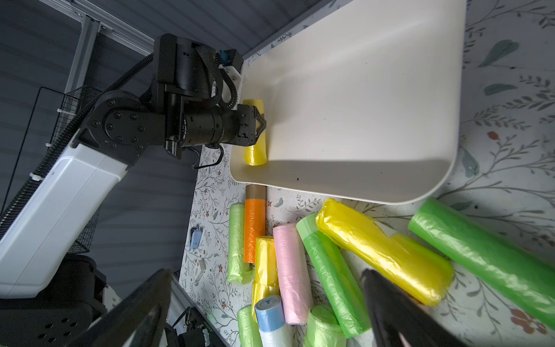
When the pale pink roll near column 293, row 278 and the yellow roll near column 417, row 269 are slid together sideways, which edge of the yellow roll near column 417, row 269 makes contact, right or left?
Left.

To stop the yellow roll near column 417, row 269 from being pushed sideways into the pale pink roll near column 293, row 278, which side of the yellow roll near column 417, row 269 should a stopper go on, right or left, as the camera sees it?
Left.

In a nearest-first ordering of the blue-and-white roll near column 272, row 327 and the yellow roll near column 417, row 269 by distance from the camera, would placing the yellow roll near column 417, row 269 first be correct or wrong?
Correct.

